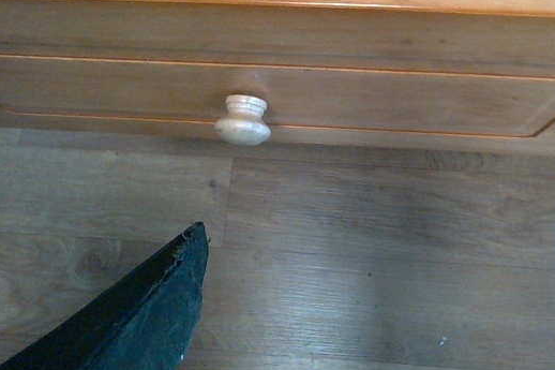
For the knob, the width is 0.8 inches.
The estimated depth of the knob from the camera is 7.4 inches.
